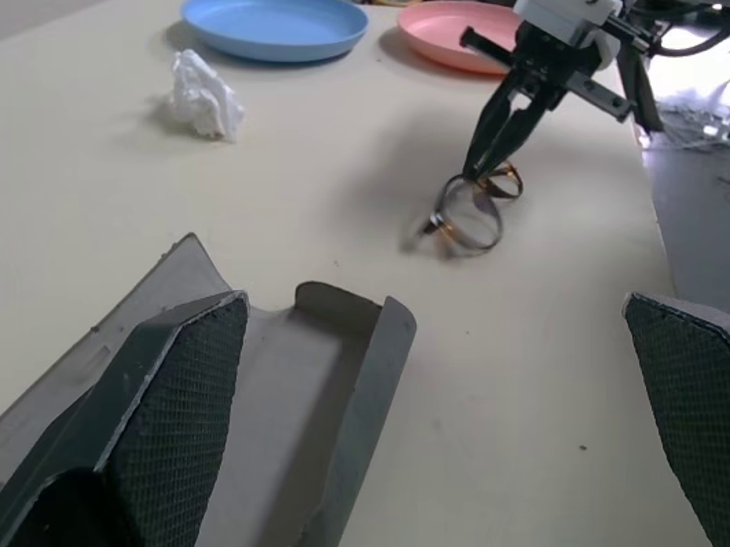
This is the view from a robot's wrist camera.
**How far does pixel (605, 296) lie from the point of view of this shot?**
around 293 millimetres

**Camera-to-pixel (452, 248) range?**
around 316 millimetres

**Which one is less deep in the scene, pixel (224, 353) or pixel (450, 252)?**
pixel (224, 353)

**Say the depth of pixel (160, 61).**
around 499 millimetres

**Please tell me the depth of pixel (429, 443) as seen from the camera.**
around 217 millimetres

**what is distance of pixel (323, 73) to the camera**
around 507 millimetres

